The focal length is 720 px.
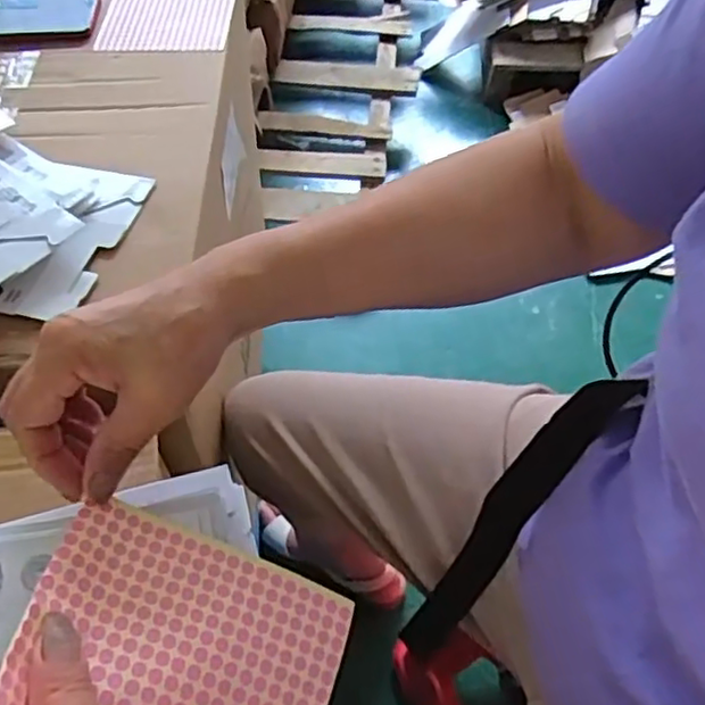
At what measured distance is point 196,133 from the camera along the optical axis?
57.5 centimetres

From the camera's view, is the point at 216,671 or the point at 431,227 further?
the point at 431,227

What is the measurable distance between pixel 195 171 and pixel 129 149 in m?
0.063

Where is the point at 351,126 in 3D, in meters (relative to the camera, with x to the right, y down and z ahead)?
(-0.005, -0.459, 1.417)

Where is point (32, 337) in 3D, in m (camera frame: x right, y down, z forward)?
(-0.210, -0.011, 0.451)

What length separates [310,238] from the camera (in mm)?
333

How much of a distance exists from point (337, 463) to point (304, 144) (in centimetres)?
102.6

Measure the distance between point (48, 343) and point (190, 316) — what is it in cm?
5.9

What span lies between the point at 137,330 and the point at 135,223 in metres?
0.236

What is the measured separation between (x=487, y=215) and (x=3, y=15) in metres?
0.606

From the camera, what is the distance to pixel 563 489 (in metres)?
0.373

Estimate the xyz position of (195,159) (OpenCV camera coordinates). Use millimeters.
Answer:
(-128, -156, 555)

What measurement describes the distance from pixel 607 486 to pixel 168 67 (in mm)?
512

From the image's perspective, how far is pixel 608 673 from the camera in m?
0.321

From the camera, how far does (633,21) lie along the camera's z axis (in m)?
1.592

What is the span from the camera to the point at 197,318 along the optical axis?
303 millimetres

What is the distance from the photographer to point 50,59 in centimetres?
63.4

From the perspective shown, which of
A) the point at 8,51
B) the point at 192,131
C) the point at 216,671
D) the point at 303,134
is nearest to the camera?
the point at 216,671

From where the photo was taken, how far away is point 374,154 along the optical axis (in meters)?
1.380

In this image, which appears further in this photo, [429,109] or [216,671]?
[429,109]

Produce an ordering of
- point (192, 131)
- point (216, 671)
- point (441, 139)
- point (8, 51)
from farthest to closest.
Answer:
point (441, 139) → point (8, 51) → point (192, 131) → point (216, 671)

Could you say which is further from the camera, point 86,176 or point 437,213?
point 86,176

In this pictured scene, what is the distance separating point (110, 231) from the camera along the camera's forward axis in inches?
19.48
